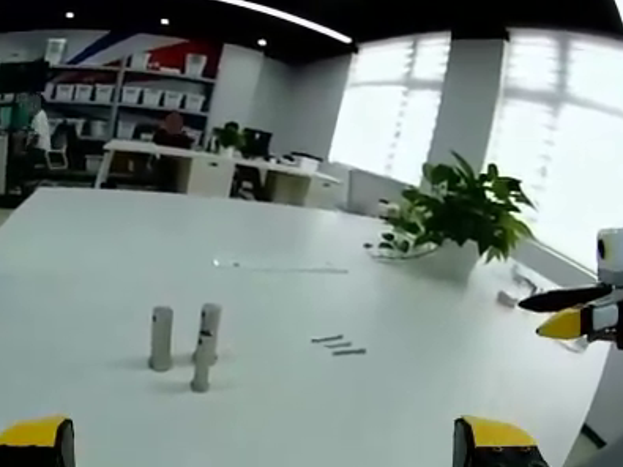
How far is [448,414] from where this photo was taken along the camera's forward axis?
13.19 inches

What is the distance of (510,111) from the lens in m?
2.392

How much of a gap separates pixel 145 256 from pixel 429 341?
50.4 cm

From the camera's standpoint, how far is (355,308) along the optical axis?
0.558 metres

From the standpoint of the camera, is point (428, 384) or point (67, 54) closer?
point (428, 384)

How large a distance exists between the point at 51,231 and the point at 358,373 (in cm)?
61.9

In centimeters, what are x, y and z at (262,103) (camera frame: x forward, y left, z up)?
(558.8, 78.9, 232.1)

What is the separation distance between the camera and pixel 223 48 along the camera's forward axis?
4997 mm

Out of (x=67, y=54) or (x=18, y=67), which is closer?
(x=18, y=67)

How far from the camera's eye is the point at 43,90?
2.533 metres

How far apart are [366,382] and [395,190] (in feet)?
5.973

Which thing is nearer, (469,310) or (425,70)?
(469,310)

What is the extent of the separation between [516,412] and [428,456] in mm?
207

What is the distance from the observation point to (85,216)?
2.113ft

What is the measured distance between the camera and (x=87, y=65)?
3874 millimetres

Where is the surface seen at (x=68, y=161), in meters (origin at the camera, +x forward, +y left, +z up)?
(3.370, 2.999, 1.032)

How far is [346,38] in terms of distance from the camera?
13.206 feet
